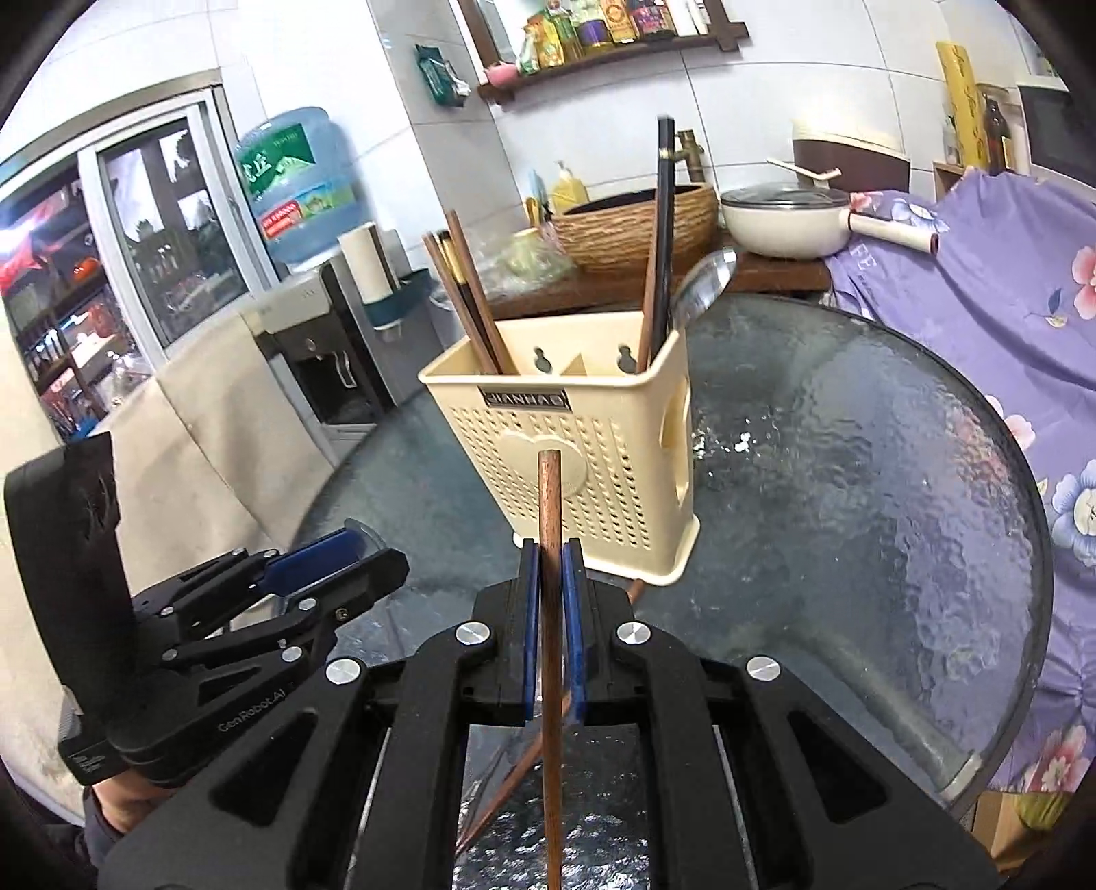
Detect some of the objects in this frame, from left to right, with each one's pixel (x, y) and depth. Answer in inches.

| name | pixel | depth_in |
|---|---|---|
| blue water bottle | [294, 167] | 26.5 |
| yellow soap bottle | [568, 192] | 41.0 |
| brown wicker basket | [614, 234] | 29.6 |
| beige plastic utensil holder | [623, 440] | 7.5 |
| black chopstick | [666, 183] | 6.7 |
| metal spoon | [710, 277] | 6.8 |
| white pan with lid | [788, 221] | 23.0 |

